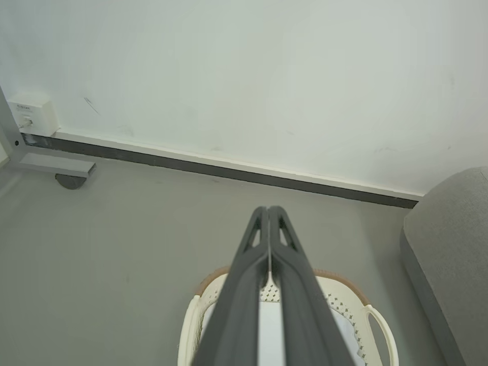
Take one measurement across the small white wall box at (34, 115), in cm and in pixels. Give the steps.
Actual size ~ 10.8 cm
Edge pixels: (27, 93), (41, 135)
Apparent size = sqrt((41 - 27)**2 + (135 - 93)**2) = 44 px
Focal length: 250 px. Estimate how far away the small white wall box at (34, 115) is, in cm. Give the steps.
Depth = focal length * actual size / apparent size = 250 * 10.8 / 44 = 61.4 cm
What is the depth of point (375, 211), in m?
0.849
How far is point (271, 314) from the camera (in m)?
0.456
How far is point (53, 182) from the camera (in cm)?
63.9
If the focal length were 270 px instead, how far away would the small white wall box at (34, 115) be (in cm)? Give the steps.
Depth = focal length * actual size / apparent size = 270 * 10.8 / 44 = 66.3 cm
